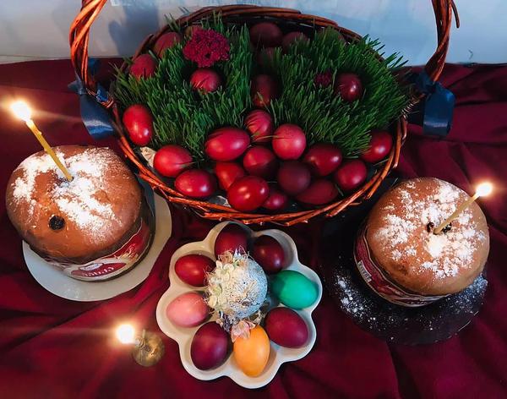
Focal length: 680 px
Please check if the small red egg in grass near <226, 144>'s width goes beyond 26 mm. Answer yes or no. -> yes
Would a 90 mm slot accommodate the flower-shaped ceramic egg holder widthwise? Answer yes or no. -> no
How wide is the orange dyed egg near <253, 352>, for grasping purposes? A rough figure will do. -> About 41 mm, judging by the image.
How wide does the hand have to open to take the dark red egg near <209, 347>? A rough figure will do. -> I'd say 41 mm.
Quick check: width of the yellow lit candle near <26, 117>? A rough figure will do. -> Around 8 mm, I'd say.
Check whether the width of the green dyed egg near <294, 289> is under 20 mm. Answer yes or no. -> no
